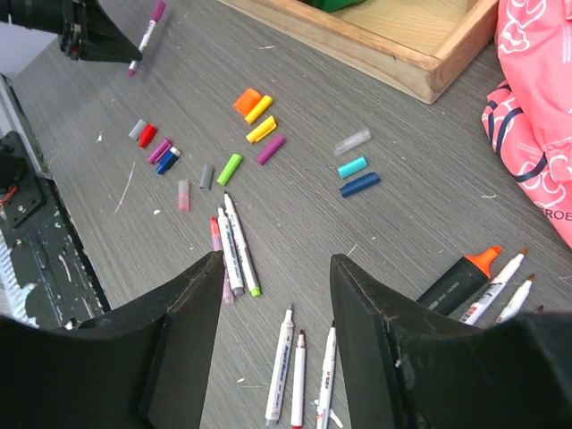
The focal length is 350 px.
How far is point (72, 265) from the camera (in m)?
0.476
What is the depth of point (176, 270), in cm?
41.6
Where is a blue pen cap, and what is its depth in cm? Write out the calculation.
Position in the image: (358, 164)
Endpoints: (339, 174), (366, 160)
Size in pixels = √((366 − 339)² + (174 − 160)²) = 30 px
Actual size ≈ 3.1 cm
Depth = focal length × actual size / size in pixels = 350 × 3.1 / 30 = 36.2 cm
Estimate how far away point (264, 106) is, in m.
0.441
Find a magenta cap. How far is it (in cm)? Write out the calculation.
Position in the image: (273, 147)
Endpoints: (258, 162), (283, 136)
Size in pixels = √((283 − 258)² + (162 − 136)²) = 36 px
Actual size ≈ 4.2 cm
Depth = focal length × actual size / size in pixels = 350 × 4.2 / 36 = 40.8 cm
